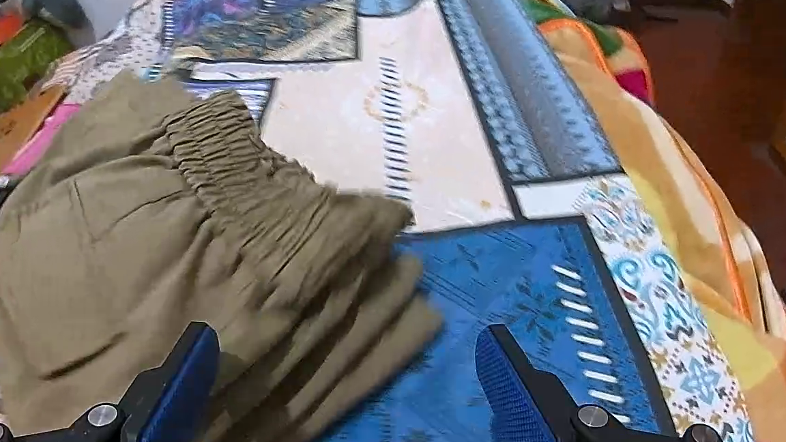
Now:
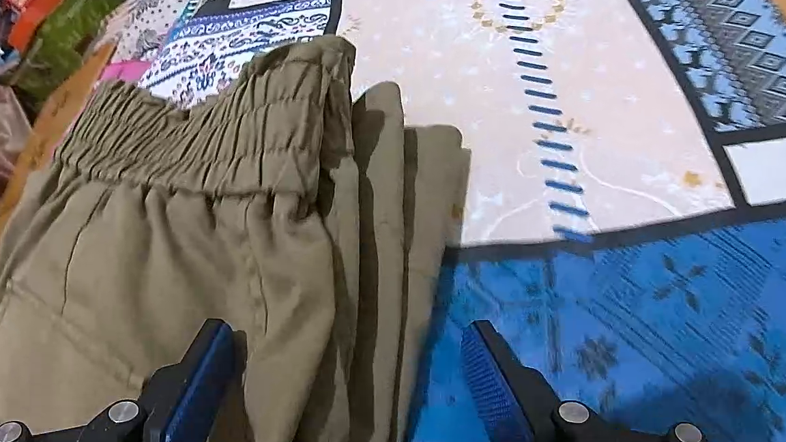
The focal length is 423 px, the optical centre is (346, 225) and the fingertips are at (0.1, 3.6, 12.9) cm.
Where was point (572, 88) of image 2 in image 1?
[417, 156]
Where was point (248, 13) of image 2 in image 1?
[205, 85]
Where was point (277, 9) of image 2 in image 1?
[227, 86]
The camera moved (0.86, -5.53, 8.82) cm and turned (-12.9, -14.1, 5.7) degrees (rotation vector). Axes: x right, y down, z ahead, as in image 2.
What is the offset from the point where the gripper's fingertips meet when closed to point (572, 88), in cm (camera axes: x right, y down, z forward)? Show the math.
In image 1: (417, 156)
Lens distortion: too large to triangulate
Estimated depth ≈ 15.4 cm
Right of the camera ≈ 9.6 cm
Down from the camera ≈ -5.8 cm
From the fingertips = (right, down, depth) − fingertips = (9.6, -5.8, 15.4) − (0.1, 3.6, 12.9) = (9.5, -9.4, 2.5) cm
Would closing now pinch that exact spot? no
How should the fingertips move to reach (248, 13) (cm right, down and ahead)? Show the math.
In image 1: (205, 85)
Lens distortion: too large to triangulate
Estimated depth ≈ 25.7 cm
Right of the camera ≈ -6.7 cm
Down from the camera ≈ -14.5 cm
From the fingertips = (right, down, depth) − fingertips = (-6.7, -14.5, 25.7) − (0.1, 3.6, 12.9) = (-6.8, -18.1, 12.8) cm
Would closing now pinch that exact spot? no
